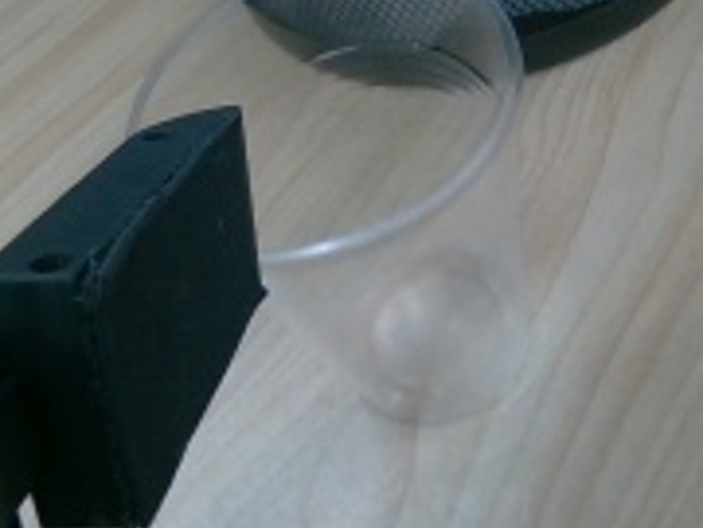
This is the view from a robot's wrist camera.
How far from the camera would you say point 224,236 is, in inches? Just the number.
4.1
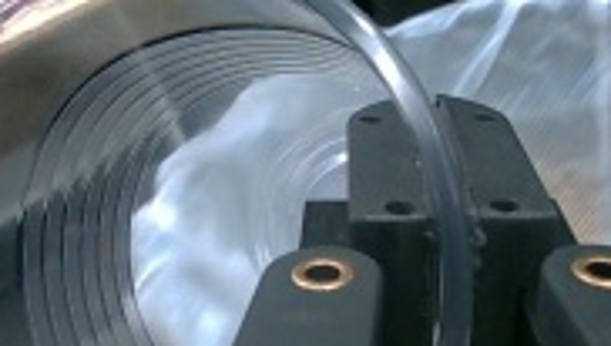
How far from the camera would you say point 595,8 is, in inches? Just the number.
12.6
